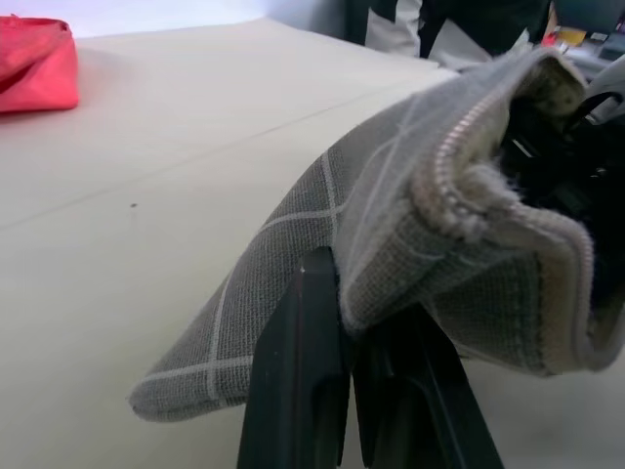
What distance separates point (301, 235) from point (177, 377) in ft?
0.16

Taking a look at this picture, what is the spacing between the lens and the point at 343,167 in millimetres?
110

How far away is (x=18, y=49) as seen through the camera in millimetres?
318

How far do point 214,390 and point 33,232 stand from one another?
0.20 meters

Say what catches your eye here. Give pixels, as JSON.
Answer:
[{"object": "zip", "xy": [459, 157]}]

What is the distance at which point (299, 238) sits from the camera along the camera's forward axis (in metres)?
0.11

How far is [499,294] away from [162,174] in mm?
271

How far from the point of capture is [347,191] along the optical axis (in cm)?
10.4

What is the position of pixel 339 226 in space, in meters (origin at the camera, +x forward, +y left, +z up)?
(0.101, -0.007, 0.003)

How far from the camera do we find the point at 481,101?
6.4cm

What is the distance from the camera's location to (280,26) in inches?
31.28

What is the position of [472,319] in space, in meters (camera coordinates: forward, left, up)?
(0.071, -0.029, -0.015)

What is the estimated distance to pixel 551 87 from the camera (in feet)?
0.33

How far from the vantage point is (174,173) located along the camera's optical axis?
290 millimetres

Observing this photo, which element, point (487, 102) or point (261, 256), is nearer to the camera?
point (487, 102)

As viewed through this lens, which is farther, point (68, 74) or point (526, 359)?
point (68, 74)

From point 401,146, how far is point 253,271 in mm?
57

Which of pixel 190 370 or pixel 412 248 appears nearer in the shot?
pixel 412 248
